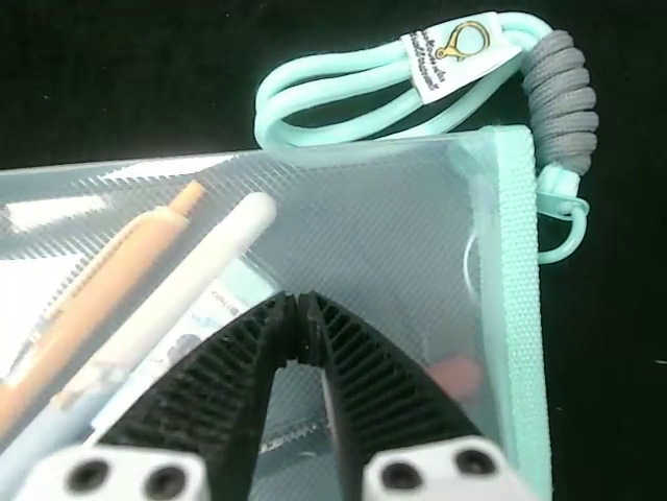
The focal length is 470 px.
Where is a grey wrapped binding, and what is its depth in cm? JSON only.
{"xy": [563, 89], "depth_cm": 13.4}
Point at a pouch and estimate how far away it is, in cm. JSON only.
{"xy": [518, 313], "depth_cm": 13.3}
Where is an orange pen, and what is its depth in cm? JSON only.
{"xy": [94, 303], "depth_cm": 13.8}
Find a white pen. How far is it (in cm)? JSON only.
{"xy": [177, 292], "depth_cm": 13.9}
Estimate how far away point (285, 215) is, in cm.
14.4
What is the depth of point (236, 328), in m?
0.115
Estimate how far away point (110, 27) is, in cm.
15.4
